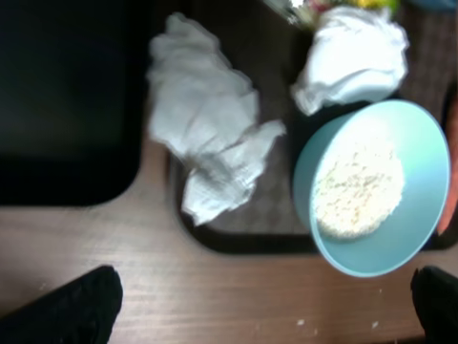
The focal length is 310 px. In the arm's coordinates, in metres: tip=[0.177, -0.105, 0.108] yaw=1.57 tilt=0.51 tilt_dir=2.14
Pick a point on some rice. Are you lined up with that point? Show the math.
Rice: pixel (360, 177)
Spot straight below the gripper: (204, 213)
Error right in the image ≈ 0.127 m
Error up in the image ≈ 0.003 m
Image right, in the arm's axes = (cos(yaw), sin(yaw)) = (cos(1.57), sin(1.57)) = (0.001, 1.000)
Image up, in the arm's axes = (-sin(yaw), cos(yaw)) = (-1.000, 0.001)
Move = error right × image right + error up × image up = 0.127 × (0.001, 1.000) + 0.003 × (-1.000, 0.001) = (-0.003, 0.127) m
Target = tip + move = (0.177, -0.105) + (-0.003, 0.127) = (0.174, 0.022) m
Distance to move = √((-0.003)² + 0.127²) = 0.127 m
Lined up (within 0.02 m)? 0.127 ≥ 0.02, so no
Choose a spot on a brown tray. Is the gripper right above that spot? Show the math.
Brown tray: pixel (264, 44)
Spot straight below the gripper: (204, 213)
Error right in the image ≈ 0.054 m
Error up in the image ≈ 0.095 m
Image right, in the arm's axes = (cos(yaw), sin(yaw)) = (cos(1.57), sin(1.57)) = (0.001, 1.000)
Image up, in the arm's axes = (-sin(yaw), cos(yaw)) = (-1.000, 0.001)
Move = error right × image right + error up × image up = 0.054 × (0.001, 1.000) + 0.095 × (-1.000, 0.001) = (-0.095, 0.054) m
Target = tip + move = (0.177, -0.105) + (-0.095, 0.054) = (0.082, -0.051) m
Distance to move = √((-0.095)² + 0.054²) = 0.109 m
Lined up (within 0.02 m)? 0.109 ≥ 0.02, so no
